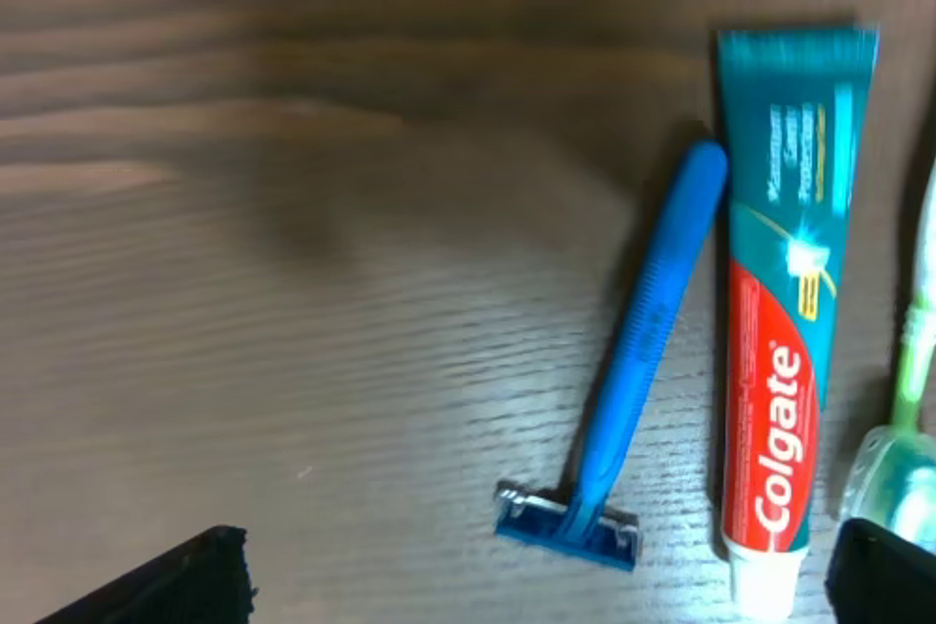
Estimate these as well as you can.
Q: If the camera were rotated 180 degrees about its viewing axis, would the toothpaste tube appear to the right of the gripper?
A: no
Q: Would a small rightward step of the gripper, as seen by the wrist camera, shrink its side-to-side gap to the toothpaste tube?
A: yes
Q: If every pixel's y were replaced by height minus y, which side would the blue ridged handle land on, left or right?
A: right
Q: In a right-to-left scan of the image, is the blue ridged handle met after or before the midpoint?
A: before
